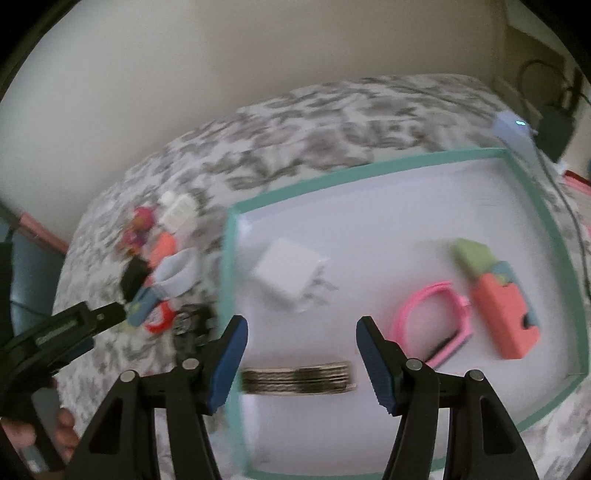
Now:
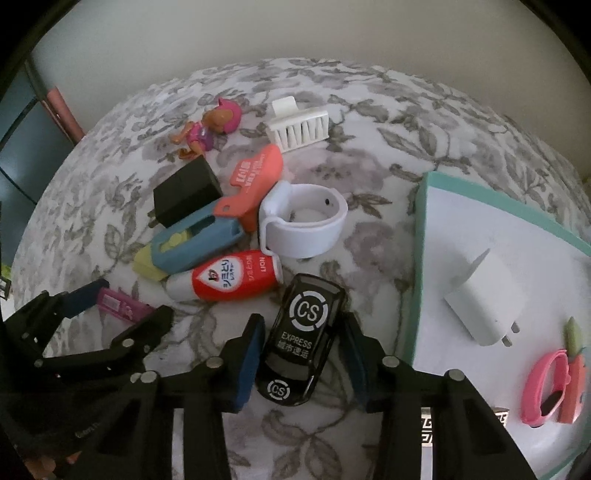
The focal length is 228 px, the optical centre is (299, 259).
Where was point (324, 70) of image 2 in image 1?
[202, 138]
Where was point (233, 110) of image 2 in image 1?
[145, 213]
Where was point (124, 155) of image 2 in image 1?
[101, 262]
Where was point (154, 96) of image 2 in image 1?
[106, 204]
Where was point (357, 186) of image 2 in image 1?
[213, 234]
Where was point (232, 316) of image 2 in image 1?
[168, 338]
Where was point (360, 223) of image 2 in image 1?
[216, 259]
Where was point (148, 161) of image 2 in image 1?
[115, 263]
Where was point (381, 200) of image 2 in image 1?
hidden
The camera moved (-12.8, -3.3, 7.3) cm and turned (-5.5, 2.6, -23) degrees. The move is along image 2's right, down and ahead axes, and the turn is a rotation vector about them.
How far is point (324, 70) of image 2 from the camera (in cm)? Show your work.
In image 1: (202, 138)
Lens distortion: too large to triangulate
Depth by eye ≈ 26.0 cm
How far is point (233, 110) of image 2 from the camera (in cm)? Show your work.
In image 1: (145, 213)
Lens distortion: too large to triangulate
Depth by eye ≈ 18.4 cm
